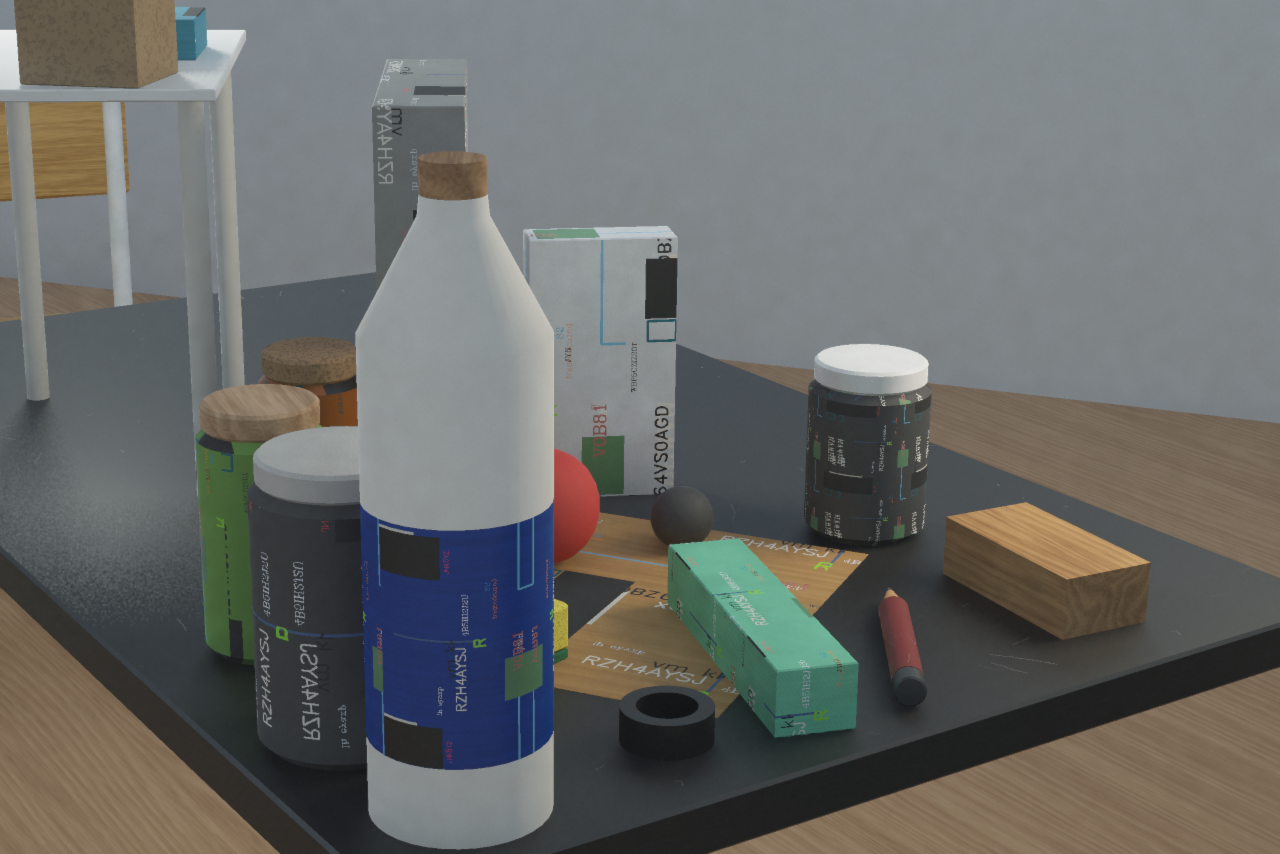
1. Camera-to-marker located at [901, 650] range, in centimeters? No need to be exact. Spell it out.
one hundred seventeen centimetres
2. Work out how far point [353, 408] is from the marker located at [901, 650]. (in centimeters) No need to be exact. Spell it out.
thirty-five centimetres
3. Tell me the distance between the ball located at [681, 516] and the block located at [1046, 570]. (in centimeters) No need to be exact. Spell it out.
twenty-three centimetres
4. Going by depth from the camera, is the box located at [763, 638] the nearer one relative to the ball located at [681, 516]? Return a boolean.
true
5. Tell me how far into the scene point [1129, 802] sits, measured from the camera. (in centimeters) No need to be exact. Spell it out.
two hundred eighty-three centimetres
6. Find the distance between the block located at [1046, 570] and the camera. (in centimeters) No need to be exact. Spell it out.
one hundred twenty-three centimetres
